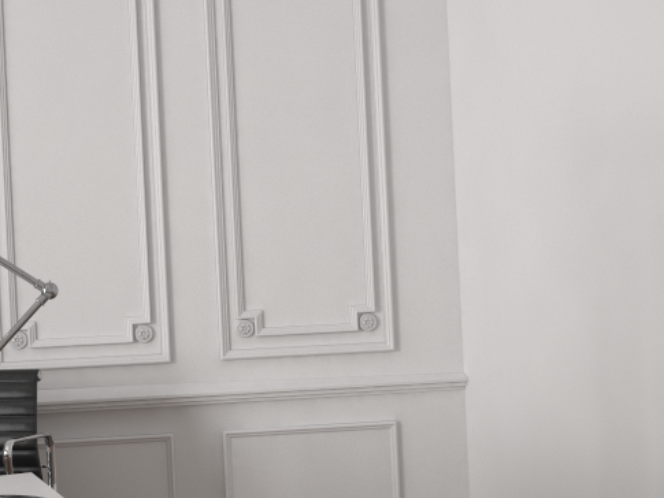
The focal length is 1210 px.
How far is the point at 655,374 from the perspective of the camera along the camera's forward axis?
3.35 meters

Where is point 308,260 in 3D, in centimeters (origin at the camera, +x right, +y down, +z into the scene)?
(-8, 4, 410)

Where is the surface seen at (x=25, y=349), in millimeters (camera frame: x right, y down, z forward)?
(-1015, 335, 3931)

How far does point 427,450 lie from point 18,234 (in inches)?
61.5

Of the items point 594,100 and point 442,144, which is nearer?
point 594,100

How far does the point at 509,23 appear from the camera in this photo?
3863mm

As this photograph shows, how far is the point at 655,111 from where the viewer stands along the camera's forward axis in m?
3.30

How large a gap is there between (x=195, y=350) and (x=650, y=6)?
1779 mm

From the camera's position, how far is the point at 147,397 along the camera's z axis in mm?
3962

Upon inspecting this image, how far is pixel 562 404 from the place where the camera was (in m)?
3.72

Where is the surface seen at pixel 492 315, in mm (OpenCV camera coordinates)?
(515, 216, 4027)

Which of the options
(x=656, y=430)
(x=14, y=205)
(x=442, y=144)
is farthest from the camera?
(x=442, y=144)

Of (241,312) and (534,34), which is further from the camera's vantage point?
(241,312)

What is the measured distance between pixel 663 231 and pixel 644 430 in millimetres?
546

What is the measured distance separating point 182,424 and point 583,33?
5.81 feet

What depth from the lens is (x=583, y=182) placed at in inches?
141

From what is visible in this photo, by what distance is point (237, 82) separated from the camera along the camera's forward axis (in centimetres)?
406

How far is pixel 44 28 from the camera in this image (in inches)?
155

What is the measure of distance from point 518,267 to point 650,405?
69 centimetres

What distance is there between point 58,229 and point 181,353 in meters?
0.59

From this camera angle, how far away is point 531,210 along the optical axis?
381 centimetres

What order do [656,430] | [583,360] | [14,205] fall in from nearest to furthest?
1. [656,430]
2. [583,360]
3. [14,205]

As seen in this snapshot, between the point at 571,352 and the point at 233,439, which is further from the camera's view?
the point at 233,439
